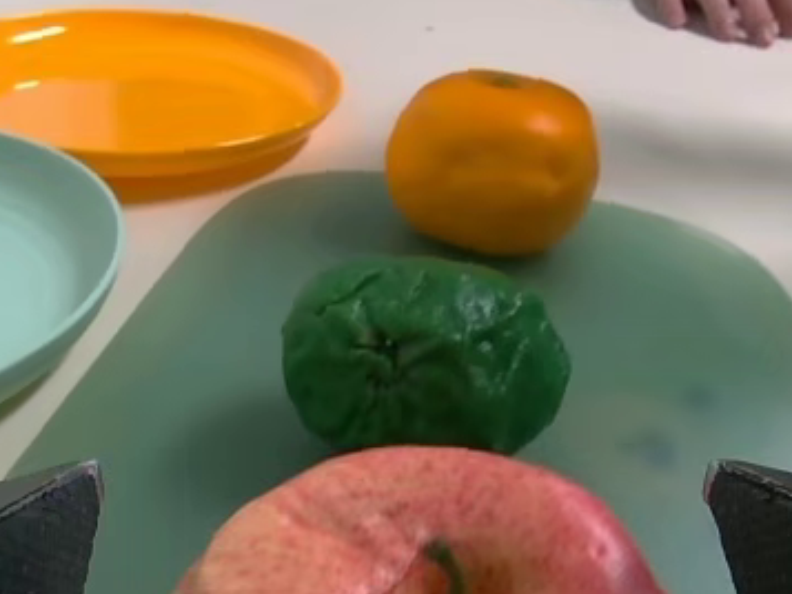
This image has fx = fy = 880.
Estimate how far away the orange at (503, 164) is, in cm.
29.6
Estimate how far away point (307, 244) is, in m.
0.314
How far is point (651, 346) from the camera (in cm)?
27.4
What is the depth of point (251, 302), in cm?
28.1
